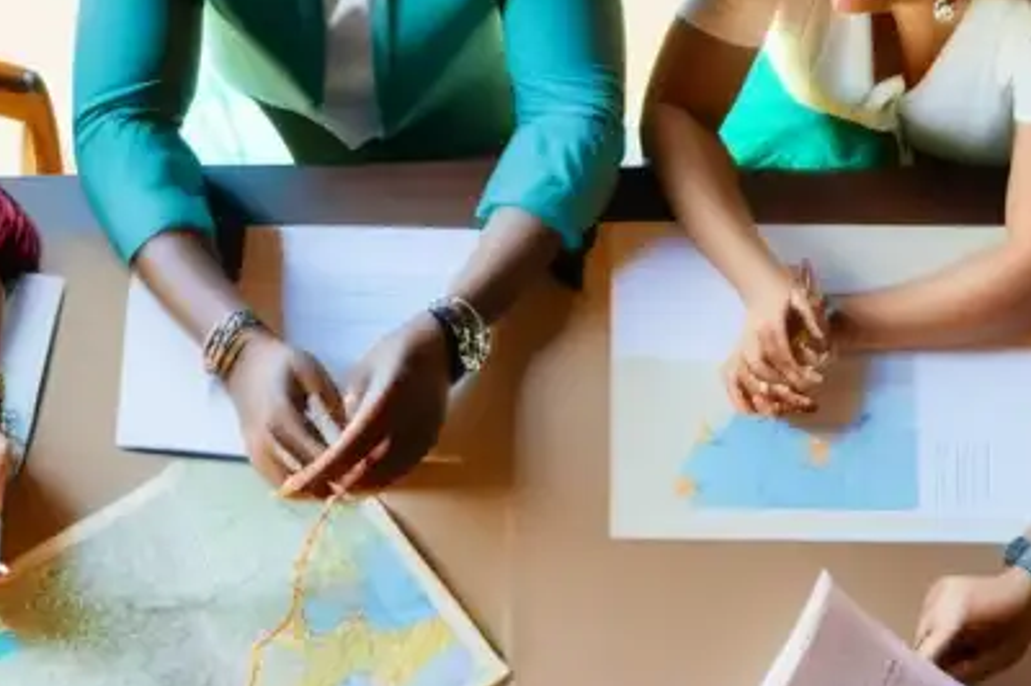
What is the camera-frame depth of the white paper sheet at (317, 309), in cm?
144.9
